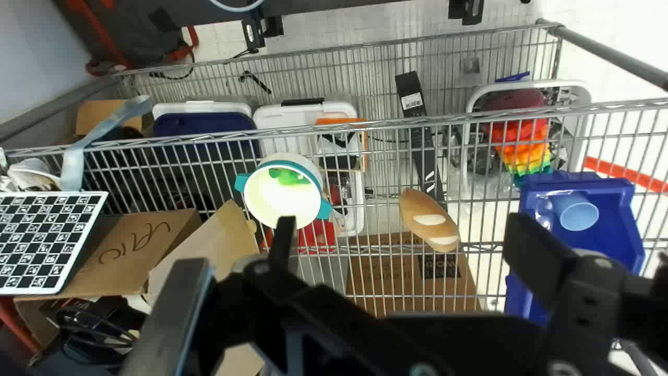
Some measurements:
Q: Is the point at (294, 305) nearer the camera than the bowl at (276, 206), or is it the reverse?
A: the point at (294, 305)
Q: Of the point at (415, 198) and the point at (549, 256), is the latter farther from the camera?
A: nope
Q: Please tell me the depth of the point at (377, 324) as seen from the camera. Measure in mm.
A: about 83 mm
